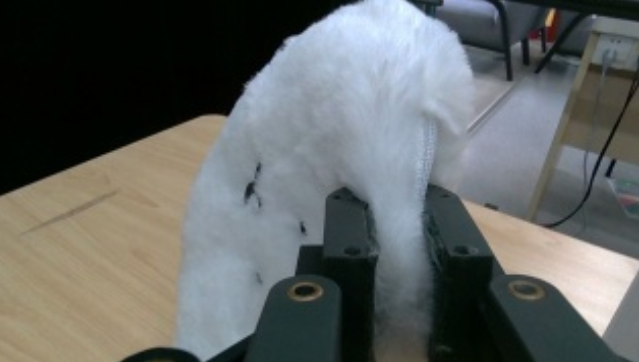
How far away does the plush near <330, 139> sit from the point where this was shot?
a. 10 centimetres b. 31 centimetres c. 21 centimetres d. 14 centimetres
a
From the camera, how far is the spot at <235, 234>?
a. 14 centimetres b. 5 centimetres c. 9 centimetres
a
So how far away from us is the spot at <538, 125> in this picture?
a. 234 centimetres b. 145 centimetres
a
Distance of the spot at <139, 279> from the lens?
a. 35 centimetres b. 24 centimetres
a
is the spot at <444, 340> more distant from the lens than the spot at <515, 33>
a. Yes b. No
b
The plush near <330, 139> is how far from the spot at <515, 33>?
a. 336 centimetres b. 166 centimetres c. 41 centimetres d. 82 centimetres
a
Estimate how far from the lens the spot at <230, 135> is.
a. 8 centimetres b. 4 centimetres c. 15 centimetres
c
